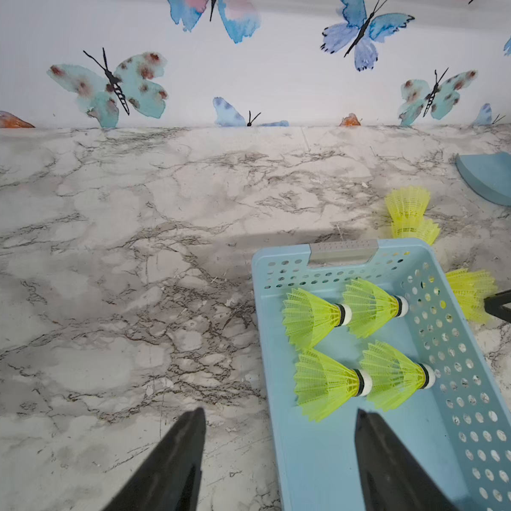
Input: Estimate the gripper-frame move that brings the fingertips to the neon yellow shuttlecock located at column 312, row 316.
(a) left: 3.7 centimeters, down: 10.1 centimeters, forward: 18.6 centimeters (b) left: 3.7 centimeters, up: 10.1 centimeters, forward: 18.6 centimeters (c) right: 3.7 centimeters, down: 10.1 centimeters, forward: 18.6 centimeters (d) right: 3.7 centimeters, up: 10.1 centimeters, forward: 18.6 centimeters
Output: c
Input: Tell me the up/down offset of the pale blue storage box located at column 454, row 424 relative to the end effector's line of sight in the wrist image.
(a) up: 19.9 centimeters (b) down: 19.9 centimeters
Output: b
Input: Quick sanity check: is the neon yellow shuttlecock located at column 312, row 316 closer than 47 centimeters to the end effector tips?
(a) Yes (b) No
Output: a
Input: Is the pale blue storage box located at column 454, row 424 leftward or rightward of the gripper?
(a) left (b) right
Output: b
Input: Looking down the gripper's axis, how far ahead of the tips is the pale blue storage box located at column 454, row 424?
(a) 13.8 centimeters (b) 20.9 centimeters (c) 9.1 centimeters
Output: a
